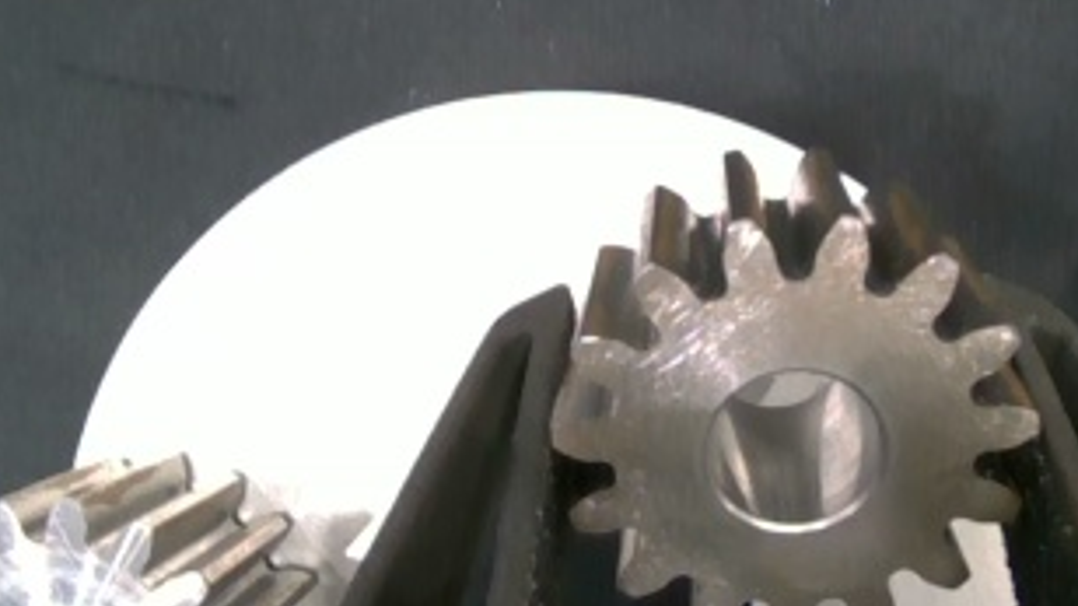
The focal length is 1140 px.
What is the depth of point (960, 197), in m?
0.15
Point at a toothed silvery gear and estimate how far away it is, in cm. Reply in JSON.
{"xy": [698, 408], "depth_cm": 9.5}
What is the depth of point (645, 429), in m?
0.10
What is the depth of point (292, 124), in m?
0.15
